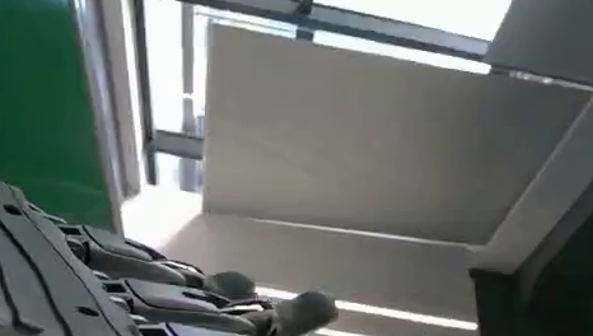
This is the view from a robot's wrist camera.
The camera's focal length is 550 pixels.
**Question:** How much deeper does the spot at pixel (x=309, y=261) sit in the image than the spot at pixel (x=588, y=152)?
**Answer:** Around 0.79 m

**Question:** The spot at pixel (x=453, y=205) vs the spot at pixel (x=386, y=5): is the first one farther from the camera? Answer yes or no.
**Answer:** Yes

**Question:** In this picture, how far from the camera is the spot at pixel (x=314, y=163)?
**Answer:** Around 4.09 m

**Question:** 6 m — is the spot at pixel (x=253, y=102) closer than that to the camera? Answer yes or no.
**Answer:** Yes

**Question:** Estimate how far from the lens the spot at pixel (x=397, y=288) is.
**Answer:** Around 4.33 m

